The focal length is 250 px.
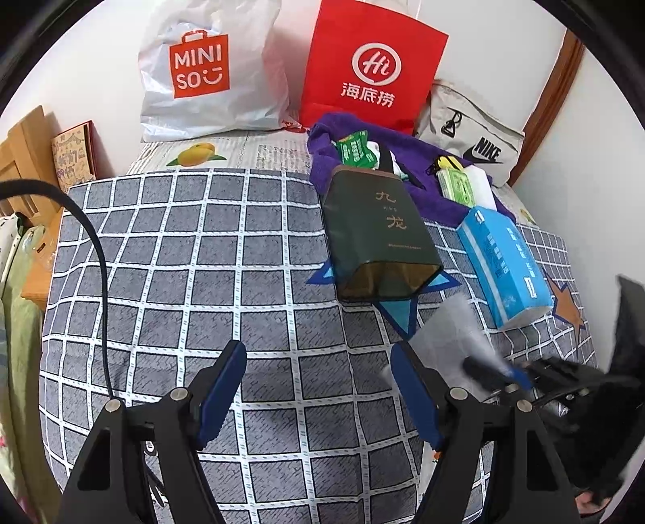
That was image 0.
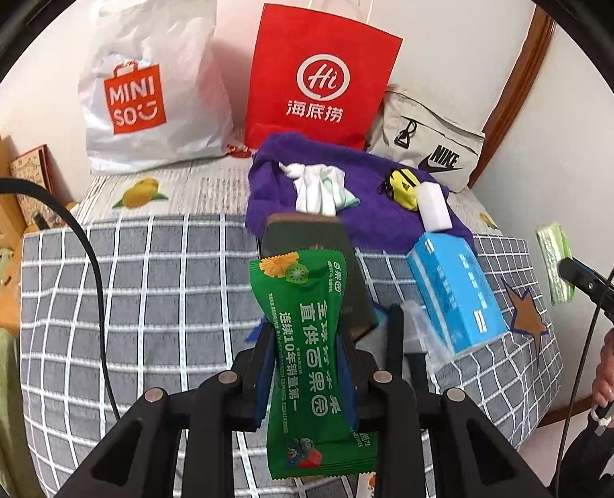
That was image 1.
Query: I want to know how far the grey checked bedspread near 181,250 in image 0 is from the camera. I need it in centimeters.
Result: That's 20.6 cm.
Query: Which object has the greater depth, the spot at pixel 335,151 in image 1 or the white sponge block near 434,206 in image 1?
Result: It would be the spot at pixel 335,151 in image 1.
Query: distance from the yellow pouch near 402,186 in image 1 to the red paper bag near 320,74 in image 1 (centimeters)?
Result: Looks like 24.6 cm.
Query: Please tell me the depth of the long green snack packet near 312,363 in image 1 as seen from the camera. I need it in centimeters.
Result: 10.6 cm.
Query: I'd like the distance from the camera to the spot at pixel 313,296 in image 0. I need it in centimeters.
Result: 20.7 cm or so.
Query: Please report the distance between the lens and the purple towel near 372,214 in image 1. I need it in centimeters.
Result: That's 35.8 cm.
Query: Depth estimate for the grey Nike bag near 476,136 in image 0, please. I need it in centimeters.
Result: 38.3 cm, roughly.
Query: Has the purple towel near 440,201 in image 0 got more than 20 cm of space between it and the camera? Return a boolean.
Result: true
